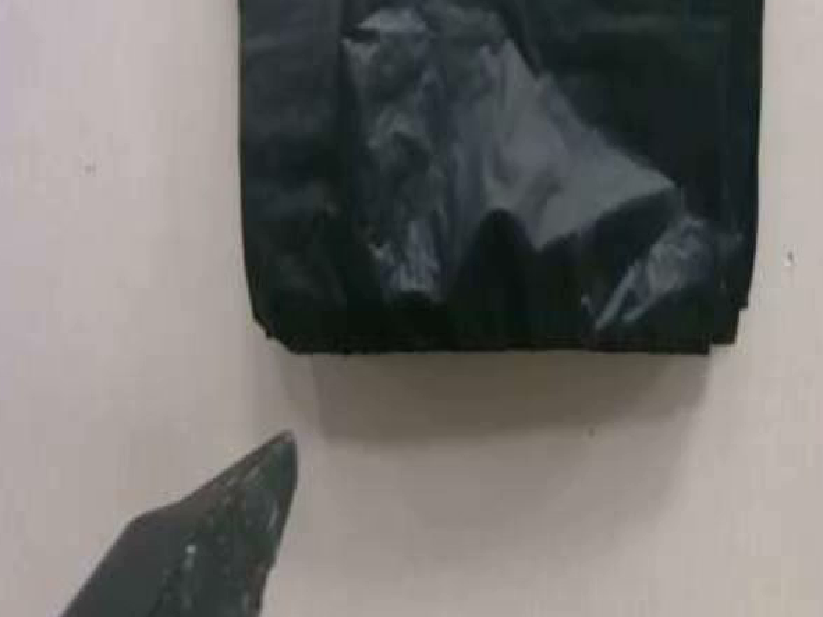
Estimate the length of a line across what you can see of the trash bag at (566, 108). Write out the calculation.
Real span ≈ 30.3 cm
Edges: (241, 108), (758, 108)
Span in pixels = 758 - 241 = 517 px
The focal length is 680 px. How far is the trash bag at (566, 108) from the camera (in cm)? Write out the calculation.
Distance = focal length · real span / span in pixels = 680 · 30.3 / 517 = 39.9 cm
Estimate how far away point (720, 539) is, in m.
0.491
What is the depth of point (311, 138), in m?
0.392
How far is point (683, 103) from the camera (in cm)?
38.5
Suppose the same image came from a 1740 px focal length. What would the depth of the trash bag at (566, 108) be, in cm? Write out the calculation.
Distance = focal length · real span / span in pixels = 1740 · 30.3 / 517 = 102.0 cm
